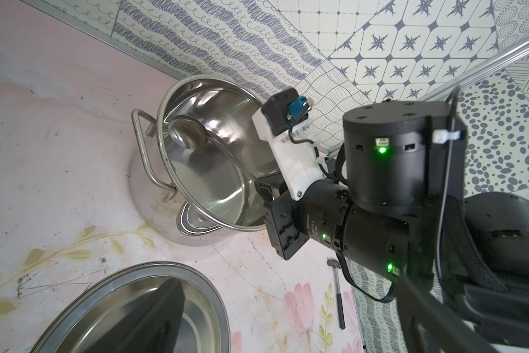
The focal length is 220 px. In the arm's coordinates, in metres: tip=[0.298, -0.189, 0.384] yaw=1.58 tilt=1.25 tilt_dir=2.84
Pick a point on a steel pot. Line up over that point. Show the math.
Steel pot: pixel (217, 188)
Spot straight below the gripper: (105, 330)
Offset right in the image ≈ 0.107 m
Offset up in the image ≈ 0.251 m
Image right, in the arm's axes = (cos(yaw), sin(yaw)) = (cos(1.58), sin(1.58)) = (-0.009, 1.000)
Image up, in the arm's axes = (-sin(yaw), cos(yaw)) = (-1.000, -0.009)
Move = offset right × image right + offset up × image up = 0.107 × (-0.009, 1.000) + 0.251 × (-1.000, -0.009) = (-0.252, 0.105) m
Goal = tip + move = (0.298, -0.189) + (-0.252, 0.105) = (0.046, -0.084) m
Distance to move = √((-0.252)² + 0.105²) = 0.273 m
Lined up before the move (within 0.02 m)? 0.273 ≥ 0.02, so no
